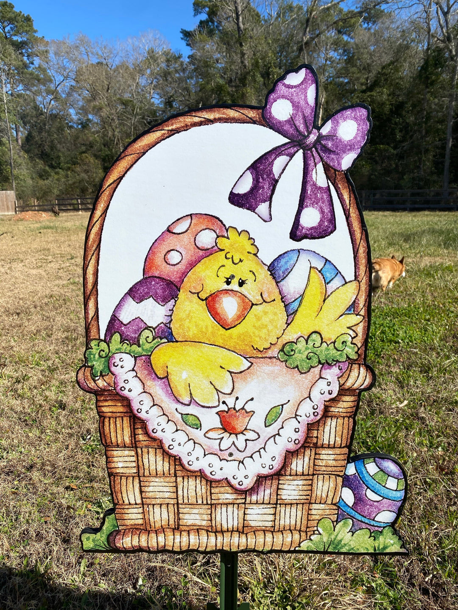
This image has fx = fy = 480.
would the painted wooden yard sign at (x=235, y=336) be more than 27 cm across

yes

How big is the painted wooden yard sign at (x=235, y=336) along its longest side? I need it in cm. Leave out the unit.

63.0

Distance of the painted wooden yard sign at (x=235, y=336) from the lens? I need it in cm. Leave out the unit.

68.7

